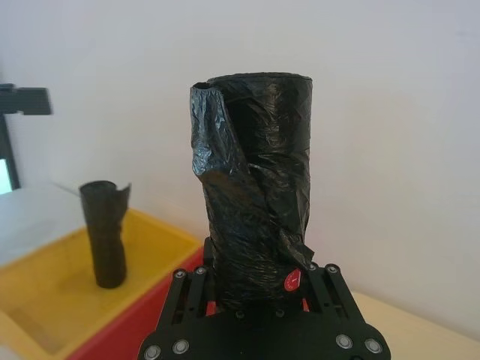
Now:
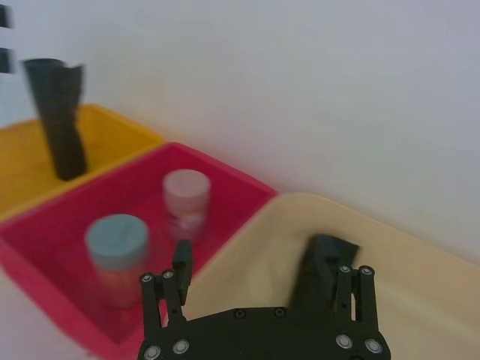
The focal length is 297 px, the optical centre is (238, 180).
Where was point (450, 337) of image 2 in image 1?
out of view
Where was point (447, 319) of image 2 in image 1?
out of view
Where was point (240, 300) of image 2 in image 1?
out of view
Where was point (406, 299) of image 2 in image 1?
out of view
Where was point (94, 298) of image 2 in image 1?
out of view
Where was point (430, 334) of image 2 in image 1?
out of view
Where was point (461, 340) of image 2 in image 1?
out of view
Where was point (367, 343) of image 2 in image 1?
on the gripper
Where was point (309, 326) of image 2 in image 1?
on the gripper
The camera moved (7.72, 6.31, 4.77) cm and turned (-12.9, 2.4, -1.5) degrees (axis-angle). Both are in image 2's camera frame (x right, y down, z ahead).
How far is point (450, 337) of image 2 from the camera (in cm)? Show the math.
In image 1: out of view, so can't triangulate
Estimated depth ≈ 28.9 cm
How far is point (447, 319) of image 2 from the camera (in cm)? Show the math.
In image 1: out of view, so can't triangulate
Estimated depth ≈ 29.7 cm
